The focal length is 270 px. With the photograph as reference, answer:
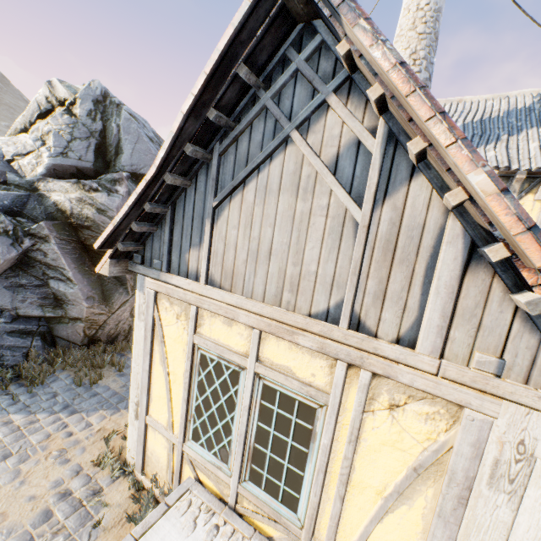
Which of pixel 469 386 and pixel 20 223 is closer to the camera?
pixel 469 386

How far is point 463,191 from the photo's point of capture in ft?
5.14

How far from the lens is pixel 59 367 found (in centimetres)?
621

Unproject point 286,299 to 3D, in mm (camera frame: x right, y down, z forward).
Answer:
(147, 274, 2541)

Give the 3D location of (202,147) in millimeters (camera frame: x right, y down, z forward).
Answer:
(-699, -1263, 2777)

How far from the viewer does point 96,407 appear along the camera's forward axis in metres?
5.19

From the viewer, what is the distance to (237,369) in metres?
2.87

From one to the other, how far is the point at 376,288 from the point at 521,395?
42.0 inches

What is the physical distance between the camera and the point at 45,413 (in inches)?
191

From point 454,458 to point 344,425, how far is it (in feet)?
2.56

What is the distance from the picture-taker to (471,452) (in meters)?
1.84

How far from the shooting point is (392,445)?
83.8 inches

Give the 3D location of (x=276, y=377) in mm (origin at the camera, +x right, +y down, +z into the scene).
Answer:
(61, 1023, 2588)

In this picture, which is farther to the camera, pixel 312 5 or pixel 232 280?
pixel 232 280

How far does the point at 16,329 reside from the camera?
6105mm

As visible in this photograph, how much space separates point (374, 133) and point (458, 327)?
5.02 feet

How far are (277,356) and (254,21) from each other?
278 centimetres

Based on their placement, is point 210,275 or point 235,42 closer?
point 235,42

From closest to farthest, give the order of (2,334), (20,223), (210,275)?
(210,275), (2,334), (20,223)

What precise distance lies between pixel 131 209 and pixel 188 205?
1.97 feet

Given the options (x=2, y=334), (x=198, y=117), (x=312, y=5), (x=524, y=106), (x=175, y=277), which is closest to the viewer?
(x=312, y=5)

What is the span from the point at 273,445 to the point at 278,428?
21 cm

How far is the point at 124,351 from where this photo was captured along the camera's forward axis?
287 inches
